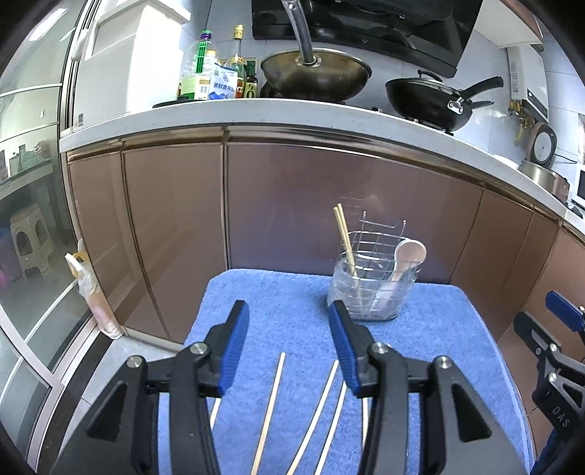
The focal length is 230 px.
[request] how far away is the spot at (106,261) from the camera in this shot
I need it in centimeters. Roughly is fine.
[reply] Approximately 51 cm.
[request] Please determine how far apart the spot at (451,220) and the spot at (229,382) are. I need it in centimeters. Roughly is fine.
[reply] Approximately 52 cm.
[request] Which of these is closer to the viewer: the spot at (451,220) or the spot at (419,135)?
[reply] The spot at (419,135).
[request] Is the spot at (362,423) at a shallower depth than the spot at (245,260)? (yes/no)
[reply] Yes.
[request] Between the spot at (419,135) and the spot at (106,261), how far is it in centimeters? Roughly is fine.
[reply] Approximately 85 cm.
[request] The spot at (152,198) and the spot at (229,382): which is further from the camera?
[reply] The spot at (152,198).
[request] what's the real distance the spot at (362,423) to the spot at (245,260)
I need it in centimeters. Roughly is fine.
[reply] Approximately 38 cm.
